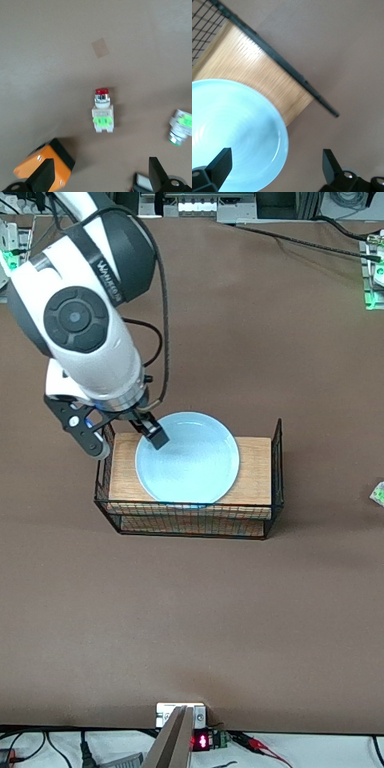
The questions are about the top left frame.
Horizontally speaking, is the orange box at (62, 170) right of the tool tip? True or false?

False

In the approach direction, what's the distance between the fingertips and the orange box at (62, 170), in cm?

13.7 cm

